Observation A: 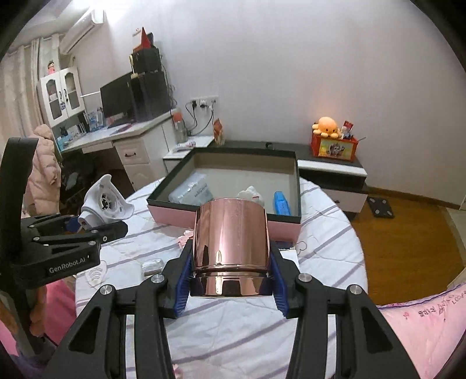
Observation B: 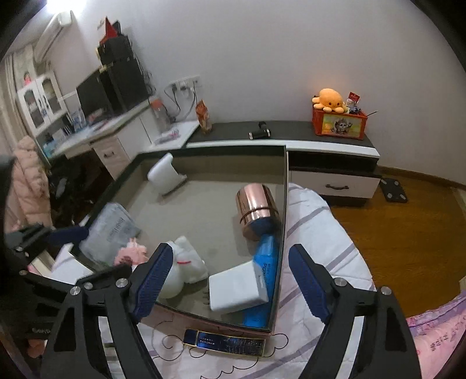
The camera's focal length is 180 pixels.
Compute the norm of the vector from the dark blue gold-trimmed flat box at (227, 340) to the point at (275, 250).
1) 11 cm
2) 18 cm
1)
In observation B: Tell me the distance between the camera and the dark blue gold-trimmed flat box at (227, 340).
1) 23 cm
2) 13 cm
2)
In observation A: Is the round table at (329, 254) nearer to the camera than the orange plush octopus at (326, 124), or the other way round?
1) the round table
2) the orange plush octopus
1)
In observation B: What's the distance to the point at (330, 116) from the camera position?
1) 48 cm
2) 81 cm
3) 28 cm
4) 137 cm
2)
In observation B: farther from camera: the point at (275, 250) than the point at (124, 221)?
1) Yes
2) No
2)
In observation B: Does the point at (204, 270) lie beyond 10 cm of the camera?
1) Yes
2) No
1)
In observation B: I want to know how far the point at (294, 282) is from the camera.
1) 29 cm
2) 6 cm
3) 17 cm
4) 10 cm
3)
